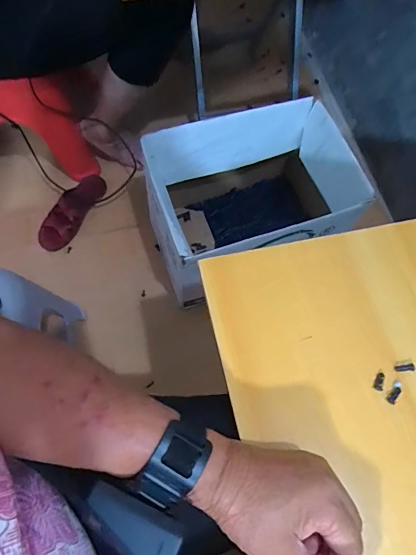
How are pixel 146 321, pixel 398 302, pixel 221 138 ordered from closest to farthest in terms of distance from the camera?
pixel 398 302, pixel 221 138, pixel 146 321

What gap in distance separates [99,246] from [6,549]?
2.662 feet

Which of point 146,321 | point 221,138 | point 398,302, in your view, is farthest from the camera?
point 146,321

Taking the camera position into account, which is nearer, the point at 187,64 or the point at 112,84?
the point at 112,84

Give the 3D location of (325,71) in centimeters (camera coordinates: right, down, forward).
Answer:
(37.2, -65.3, 121.3)

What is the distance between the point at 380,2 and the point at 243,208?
0.561 meters

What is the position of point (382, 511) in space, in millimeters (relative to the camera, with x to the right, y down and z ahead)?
(143, 191, 313)

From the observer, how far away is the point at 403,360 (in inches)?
14.26

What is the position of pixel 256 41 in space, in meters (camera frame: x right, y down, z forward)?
(0.162, -0.791, 1.283)

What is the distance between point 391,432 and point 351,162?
1.940 feet

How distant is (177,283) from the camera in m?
0.767

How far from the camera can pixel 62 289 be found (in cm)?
97.2

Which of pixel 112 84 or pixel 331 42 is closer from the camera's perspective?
pixel 112 84

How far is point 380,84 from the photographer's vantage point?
98.0 centimetres

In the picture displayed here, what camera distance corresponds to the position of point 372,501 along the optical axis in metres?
0.315

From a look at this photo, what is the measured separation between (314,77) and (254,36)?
240mm

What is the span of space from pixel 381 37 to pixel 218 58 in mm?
549

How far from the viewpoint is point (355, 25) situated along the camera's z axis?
1031 millimetres

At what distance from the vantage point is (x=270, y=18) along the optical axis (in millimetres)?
1208

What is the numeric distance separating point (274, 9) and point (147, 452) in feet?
4.401

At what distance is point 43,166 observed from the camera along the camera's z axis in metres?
0.971

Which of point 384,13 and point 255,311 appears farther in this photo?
point 384,13

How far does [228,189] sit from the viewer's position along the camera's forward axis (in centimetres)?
99.6
